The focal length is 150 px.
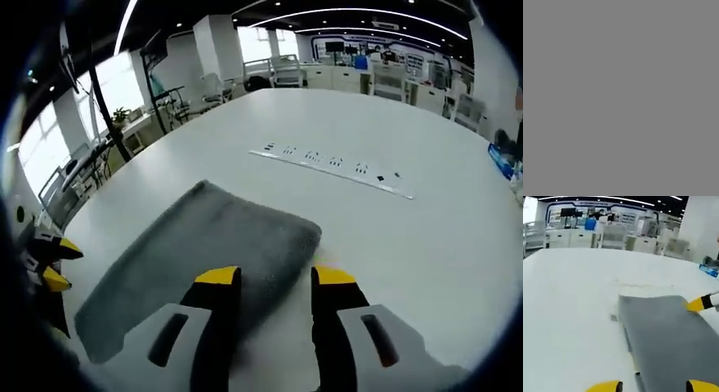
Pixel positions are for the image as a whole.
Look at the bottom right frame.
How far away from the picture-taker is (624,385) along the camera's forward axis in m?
0.16

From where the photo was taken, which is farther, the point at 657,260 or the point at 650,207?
the point at 650,207

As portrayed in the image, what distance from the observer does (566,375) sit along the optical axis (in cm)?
16.7

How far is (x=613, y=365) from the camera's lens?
19.1 cm

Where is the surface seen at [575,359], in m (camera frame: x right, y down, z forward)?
(-0.073, 0.092, 0.193)

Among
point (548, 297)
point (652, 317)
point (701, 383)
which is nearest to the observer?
point (701, 383)

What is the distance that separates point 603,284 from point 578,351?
0.26 metres

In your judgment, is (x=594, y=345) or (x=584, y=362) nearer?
(x=584, y=362)

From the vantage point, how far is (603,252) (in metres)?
0.85

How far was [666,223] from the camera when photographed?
18.363 feet

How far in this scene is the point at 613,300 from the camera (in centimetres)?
36.0

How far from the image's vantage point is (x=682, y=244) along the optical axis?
257.9cm

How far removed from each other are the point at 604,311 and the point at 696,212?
146.77 inches

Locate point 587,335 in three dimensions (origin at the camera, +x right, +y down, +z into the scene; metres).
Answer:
(-0.061, 0.068, 0.243)

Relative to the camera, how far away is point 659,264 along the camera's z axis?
0.77 m

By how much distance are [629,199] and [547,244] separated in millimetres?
4715

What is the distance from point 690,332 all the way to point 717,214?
3.49 meters
